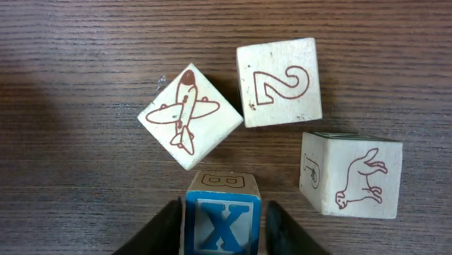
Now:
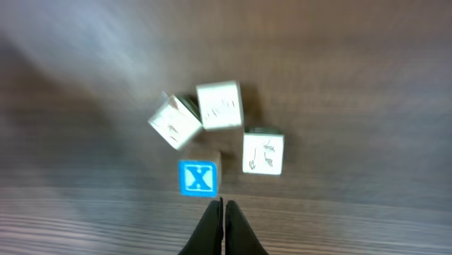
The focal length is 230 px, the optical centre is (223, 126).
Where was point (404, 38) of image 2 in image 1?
out of view
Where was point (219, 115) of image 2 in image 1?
[280, 99]
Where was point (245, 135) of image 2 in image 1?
[329, 140]
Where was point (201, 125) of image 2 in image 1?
[241, 120]
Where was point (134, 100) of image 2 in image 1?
[111, 86]
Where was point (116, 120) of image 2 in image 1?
[78, 121]
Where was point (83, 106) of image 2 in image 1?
[20, 96]
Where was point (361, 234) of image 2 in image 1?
out of view
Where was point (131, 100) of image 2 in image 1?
[105, 86]
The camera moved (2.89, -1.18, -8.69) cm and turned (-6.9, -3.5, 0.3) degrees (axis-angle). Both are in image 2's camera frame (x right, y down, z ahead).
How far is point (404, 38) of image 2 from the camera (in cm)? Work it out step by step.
Same point in image 1: out of view, so can't triangulate
Depth by eye ≈ 17.2 cm
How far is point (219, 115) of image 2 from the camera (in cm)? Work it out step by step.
Same point in image 1: (280, 99)
Lens distortion: small
Corrected for the turn = (280, 99) rotated by (6.9, 3.5, -0.3) degrees = (296, 69)
Parallax in x = 296 − 219 = 77 px
Pixels from centre = 296 − 223 = 73 px
Depth = (focal length × move right − pixels from centre × move ahead) ÷ parallax = (230 × 2.89 − 73 × (-8.69)) ÷ 77 = (664.7 − (-634.37)) ÷ 77 = 1299.07 ÷ 77 = 16.9 cm
